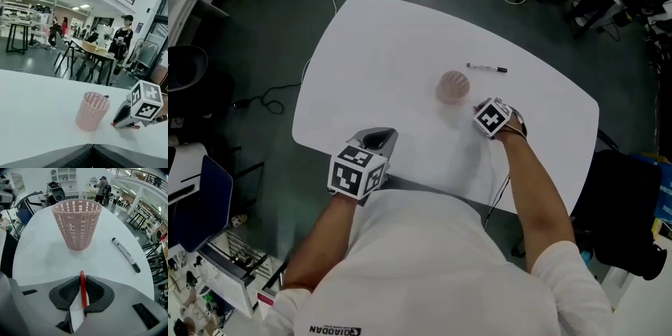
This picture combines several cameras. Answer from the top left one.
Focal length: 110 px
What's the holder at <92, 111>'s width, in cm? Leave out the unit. 7.6
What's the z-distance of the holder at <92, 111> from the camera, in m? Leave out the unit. 0.301
